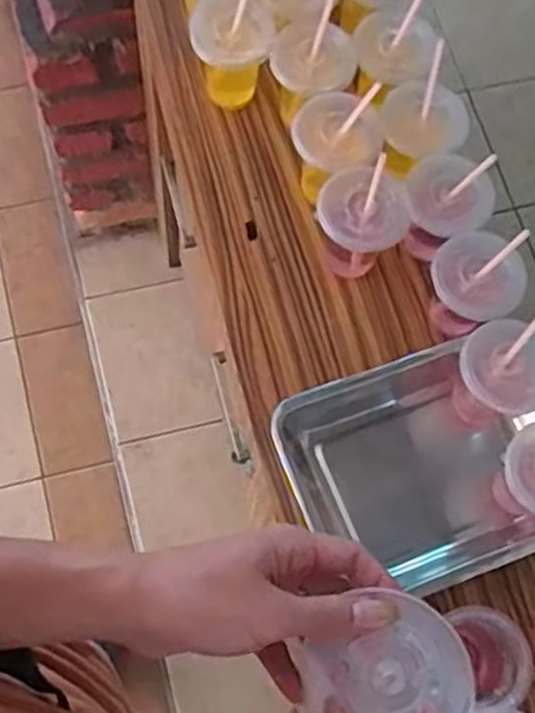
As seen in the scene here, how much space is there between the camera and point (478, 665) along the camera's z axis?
2.203 ft

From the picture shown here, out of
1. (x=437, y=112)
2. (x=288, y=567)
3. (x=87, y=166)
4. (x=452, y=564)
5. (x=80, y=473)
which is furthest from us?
(x=80, y=473)

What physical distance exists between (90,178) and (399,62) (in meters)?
0.651

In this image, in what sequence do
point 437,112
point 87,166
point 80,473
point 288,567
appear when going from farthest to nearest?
point 80,473 > point 87,166 > point 437,112 > point 288,567

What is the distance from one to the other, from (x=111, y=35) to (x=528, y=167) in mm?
892

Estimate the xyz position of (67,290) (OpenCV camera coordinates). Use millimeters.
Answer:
(-396, -127, 1525)

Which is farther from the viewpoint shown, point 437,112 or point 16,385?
point 16,385

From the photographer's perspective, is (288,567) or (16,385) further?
(16,385)

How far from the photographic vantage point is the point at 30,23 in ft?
3.674

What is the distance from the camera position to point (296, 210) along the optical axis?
86.3cm

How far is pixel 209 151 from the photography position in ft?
3.033

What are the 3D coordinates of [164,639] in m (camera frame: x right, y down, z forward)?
(-0.053, 0.146, 0.379)

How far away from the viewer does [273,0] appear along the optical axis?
848mm

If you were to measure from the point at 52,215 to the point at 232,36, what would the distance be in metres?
0.866

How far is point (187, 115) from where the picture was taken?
93.4cm

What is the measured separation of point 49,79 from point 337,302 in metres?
0.588

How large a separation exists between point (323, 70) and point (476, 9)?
1.112 meters

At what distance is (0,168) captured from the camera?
169.1 centimetres

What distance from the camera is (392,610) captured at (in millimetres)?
406

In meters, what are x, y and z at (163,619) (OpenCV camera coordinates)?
(-0.053, 0.133, 0.373)

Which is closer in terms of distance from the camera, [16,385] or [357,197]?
[357,197]

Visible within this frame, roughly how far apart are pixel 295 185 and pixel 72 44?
44.5 centimetres

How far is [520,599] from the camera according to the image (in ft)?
2.362
